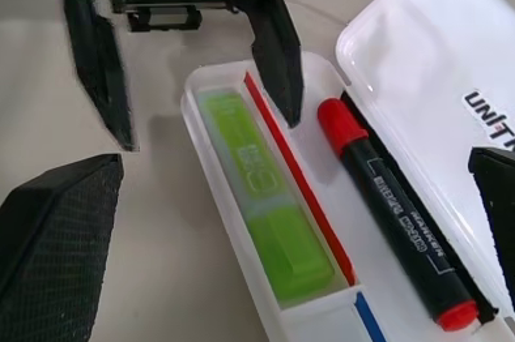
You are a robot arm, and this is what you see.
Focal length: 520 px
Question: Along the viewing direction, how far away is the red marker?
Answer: Roughly 23.3 cm

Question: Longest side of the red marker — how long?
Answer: Roughly 12.7 cm

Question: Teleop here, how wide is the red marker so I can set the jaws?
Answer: Roughly 1.8 cm

